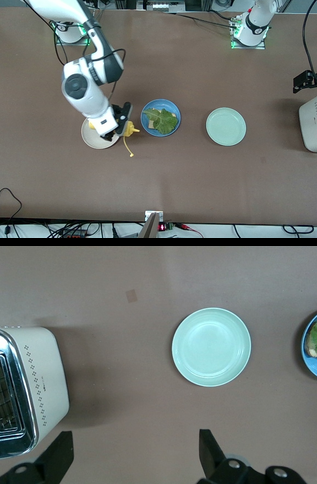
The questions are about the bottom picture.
Operator: Left or right of the claw is the toaster located at [39, 379]?
Robot: left
Operator: If the hand keeps moving straight where it points, how far until the fingertips are level with the toaster located at [39, 379]? (Unit: centimeters)
Robot: 26.9 cm
